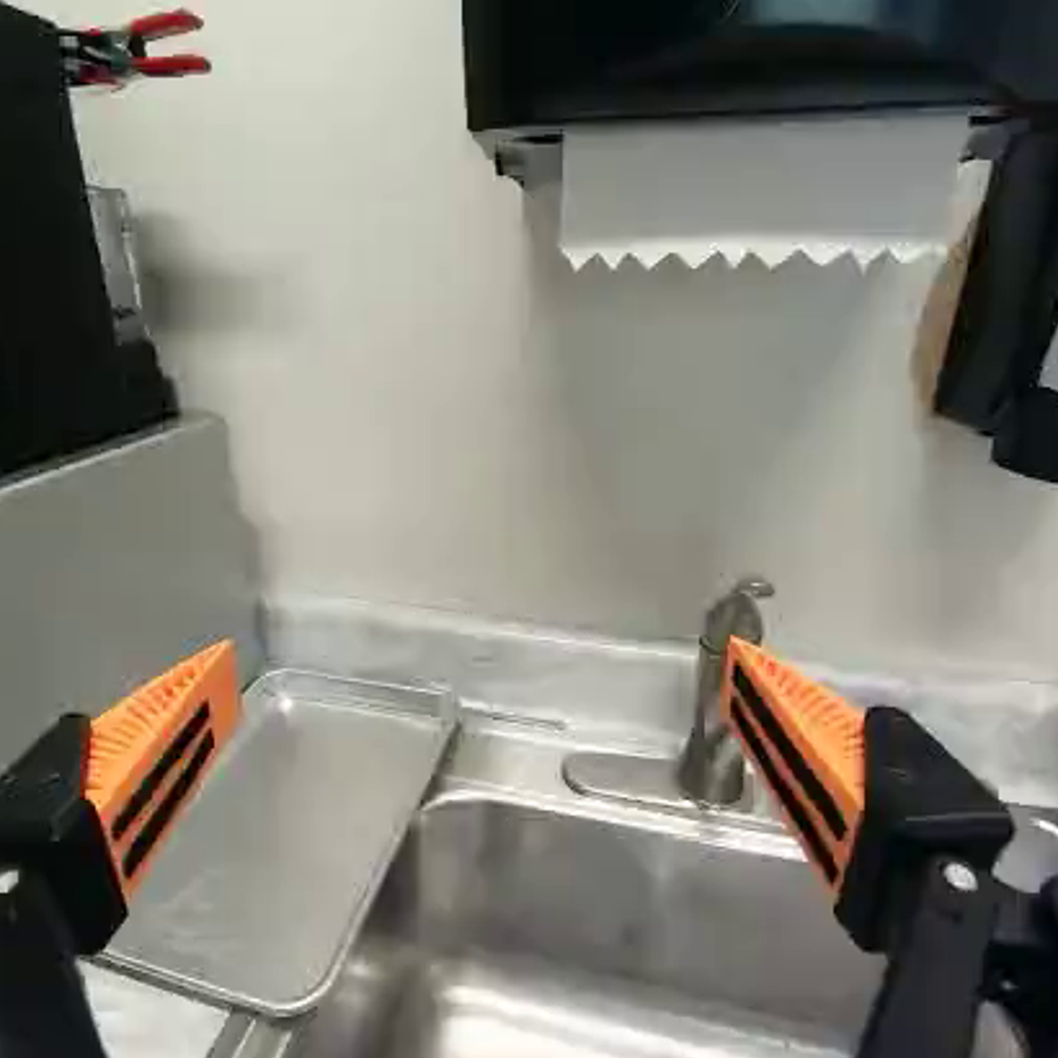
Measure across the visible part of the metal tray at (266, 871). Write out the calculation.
Real size: about 31.4 cm
Edge pixels: (206, 997), (358, 681)
Size in the image = sqrt((358 - 206)^2 + (997 - 681)^2) = 351 px
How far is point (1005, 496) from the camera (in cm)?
51.0
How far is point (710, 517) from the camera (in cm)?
57.9
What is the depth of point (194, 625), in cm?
57.9
